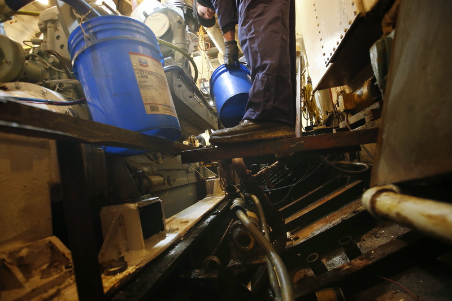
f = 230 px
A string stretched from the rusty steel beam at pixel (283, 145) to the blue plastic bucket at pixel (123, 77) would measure 57.2cm.
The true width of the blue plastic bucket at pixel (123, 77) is 27.6cm.
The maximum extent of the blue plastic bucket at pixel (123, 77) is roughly 43.2cm.
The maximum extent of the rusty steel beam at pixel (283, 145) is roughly 68.3cm.
